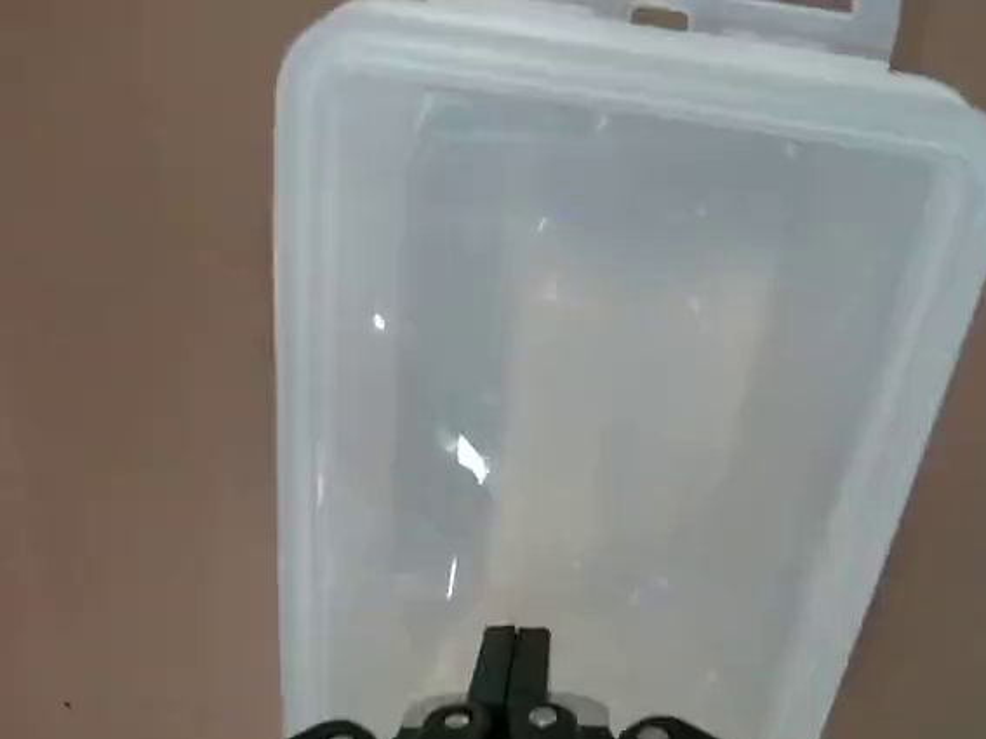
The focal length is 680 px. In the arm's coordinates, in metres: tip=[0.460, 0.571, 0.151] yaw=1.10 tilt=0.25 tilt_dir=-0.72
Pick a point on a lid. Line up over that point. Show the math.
Lid: pixel (609, 383)
Spot straight below the gripper: (557, 447)
Gap right in the picture: about 0.020 m
Gap up in the picture: about 0.026 m
Picture right, in the arm's axes = (cos(yaw), sin(yaw)) = (cos(1.10), sin(1.10)) = (0.454, 0.891)
Picture up, in the arm's axes = (-sin(yaw), cos(yaw)) = (-0.891, 0.454)
Move = gap right * picture right + gap up * picture up = 0.020 * (0.454, 0.891) + 0.026 * (-0.891, 0.454) = (-0.014, 0.030) m
New position = tip + move = (0.460, 0.571) + (-0.014, 0.030) = (0.446, 0.601) m
Length of the move = sqrt((-0.014)^2 + 0.030^2) = 0.033 m
Lined up already (within 0.02 m)? 0.033 >= 0.02, so no
